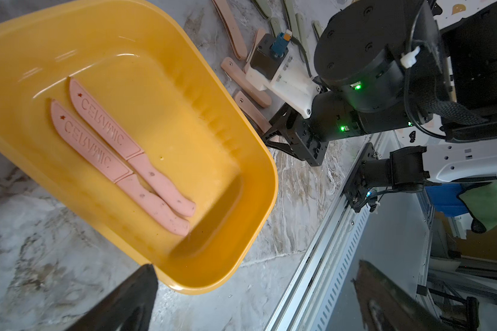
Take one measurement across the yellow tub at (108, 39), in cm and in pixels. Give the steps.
True size: about 16.5 cm
Opposite edges: (64, 203), (193, 45)
Size in the image = sqrt((193 - 64)^2 + (203 - 45)^2) = 204 px
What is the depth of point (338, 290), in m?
0.40
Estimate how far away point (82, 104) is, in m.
0.19
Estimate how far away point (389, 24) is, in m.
0.13
